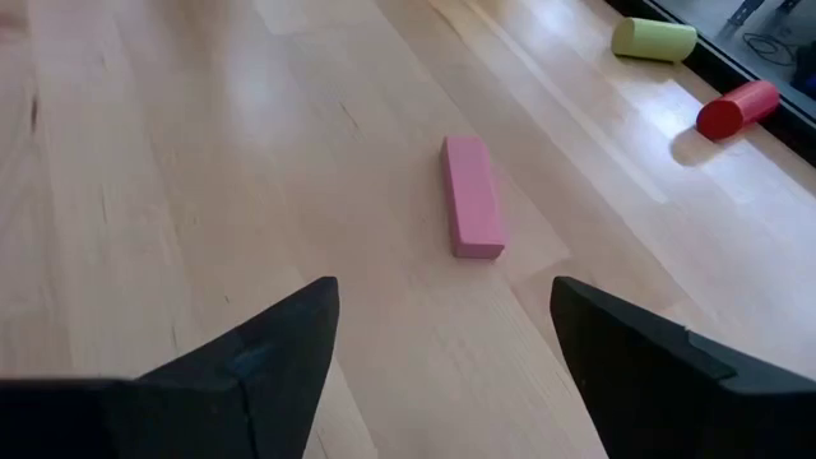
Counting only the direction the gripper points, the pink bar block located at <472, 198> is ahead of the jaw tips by 4.7 inches.
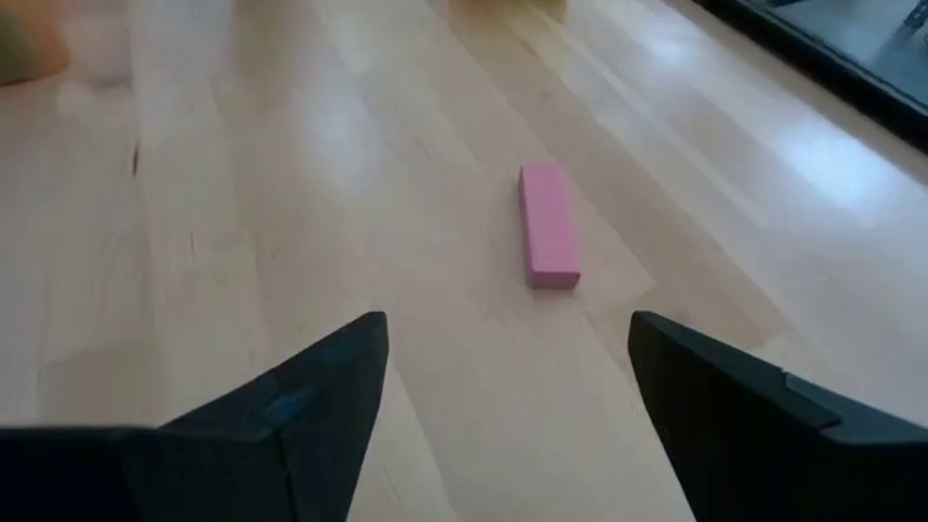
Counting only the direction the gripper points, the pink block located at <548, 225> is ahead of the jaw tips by 5.5 inches.
